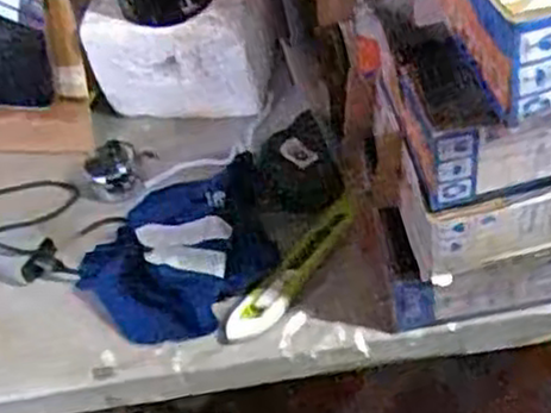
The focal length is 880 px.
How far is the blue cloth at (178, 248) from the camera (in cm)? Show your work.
Edges: (251, 153), (96, 308)
True size across the view ~ 17.1 cm
Apparent size = sqrt((251 - 96)**2 + (308 - 153)**2) = 219 px
Distance = focal length * true size / apparent size = 880 * 17.1 / 219 = 68.7 cm
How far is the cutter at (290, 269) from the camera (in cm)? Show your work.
Edges: (351, 207), (225, 341)
True size across the view ~ 14.3 cm
Apparent size = sqrt((351 - 225)**2 + (341 - 207)**2) = 184 px
Distance = focal length * true size / apparent size = 880 * 14.3 / 184 = 68.4 cm
